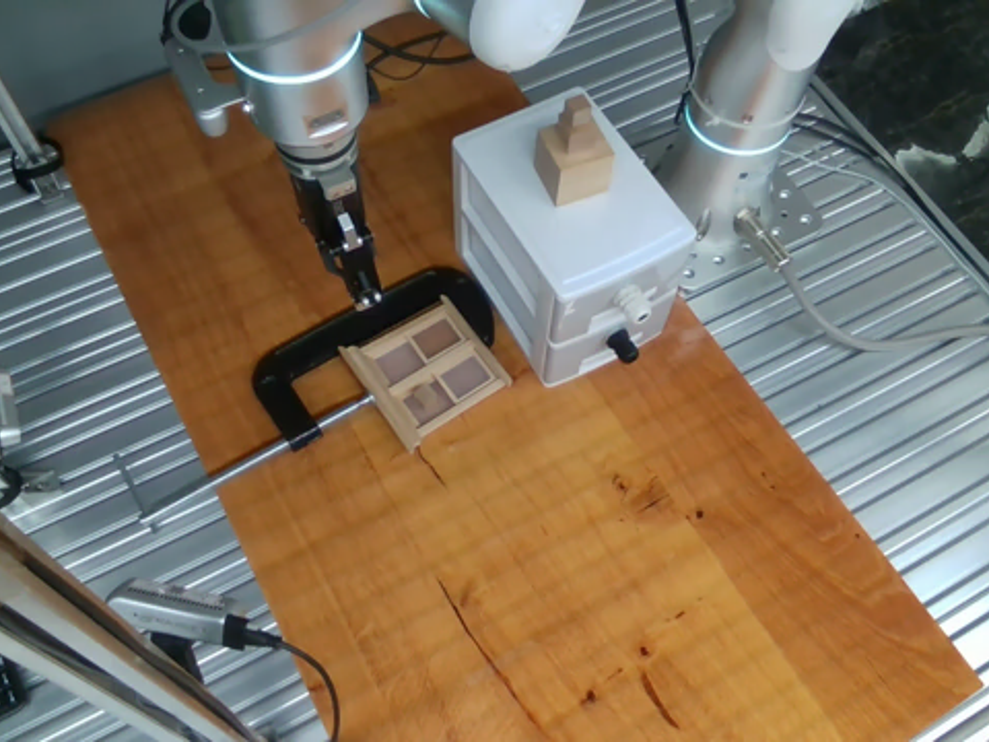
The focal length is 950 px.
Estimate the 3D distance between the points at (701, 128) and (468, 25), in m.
0.518
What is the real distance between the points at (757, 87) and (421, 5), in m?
0.466
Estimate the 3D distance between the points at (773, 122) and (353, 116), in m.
0.518
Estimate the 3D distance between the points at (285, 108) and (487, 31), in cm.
17.5
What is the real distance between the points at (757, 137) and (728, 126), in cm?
3.5
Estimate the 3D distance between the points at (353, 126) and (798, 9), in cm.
44.2
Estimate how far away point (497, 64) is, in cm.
65.7
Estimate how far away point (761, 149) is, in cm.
108.2
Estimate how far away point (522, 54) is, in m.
0.654
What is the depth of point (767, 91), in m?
1.000
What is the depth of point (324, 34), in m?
0.661
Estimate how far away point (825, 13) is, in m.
0.914
